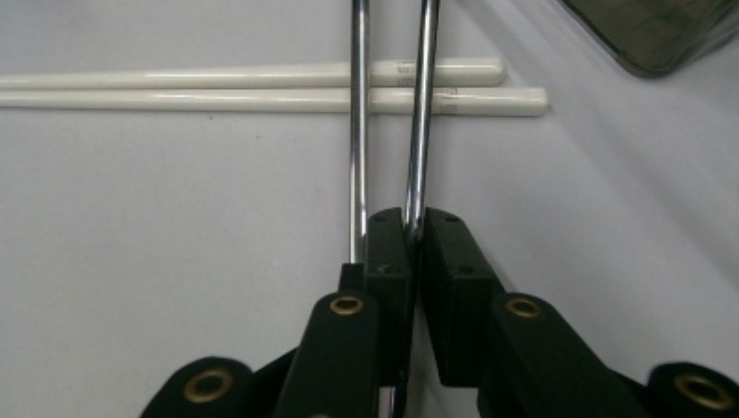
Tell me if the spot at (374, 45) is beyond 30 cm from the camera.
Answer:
no
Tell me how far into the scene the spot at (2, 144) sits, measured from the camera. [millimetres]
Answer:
137 mm or so.
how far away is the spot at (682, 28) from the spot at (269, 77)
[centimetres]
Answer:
Best guess: 12.6 cm.
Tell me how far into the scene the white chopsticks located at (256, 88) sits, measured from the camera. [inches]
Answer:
Maybe 5.6 in.
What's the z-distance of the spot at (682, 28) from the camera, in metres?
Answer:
About 0.116 m.
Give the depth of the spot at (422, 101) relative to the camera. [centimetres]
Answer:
Around 12.4 cm.
